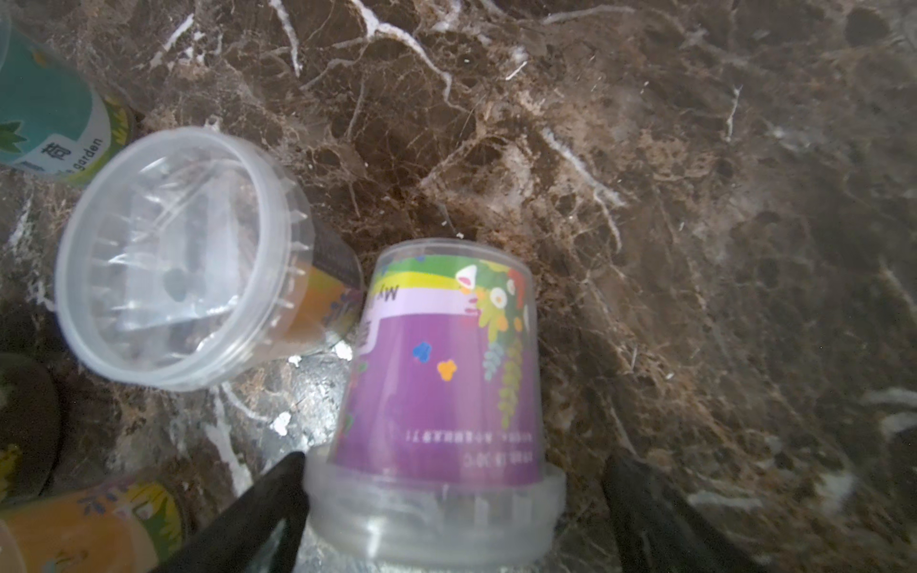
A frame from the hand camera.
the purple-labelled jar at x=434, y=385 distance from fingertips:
3.0 centimetres.
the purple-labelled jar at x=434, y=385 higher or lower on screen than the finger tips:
Higher.
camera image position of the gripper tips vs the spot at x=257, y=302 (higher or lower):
Lower.
